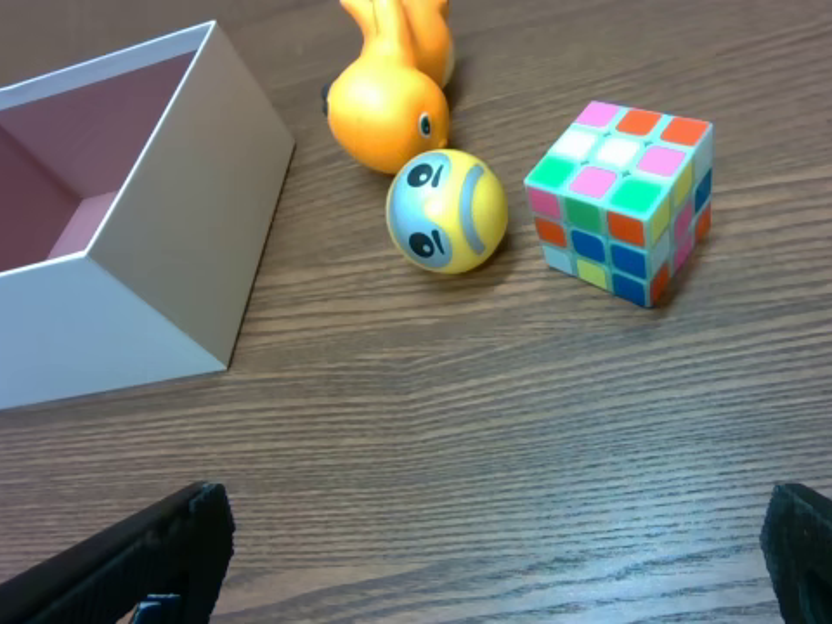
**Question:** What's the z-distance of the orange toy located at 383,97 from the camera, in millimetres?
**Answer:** 302 mm

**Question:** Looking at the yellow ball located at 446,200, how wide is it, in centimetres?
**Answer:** 5.4 cm

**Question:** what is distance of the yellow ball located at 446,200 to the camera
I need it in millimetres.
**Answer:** 242 mm

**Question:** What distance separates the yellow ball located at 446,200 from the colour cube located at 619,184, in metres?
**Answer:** 0.074 m

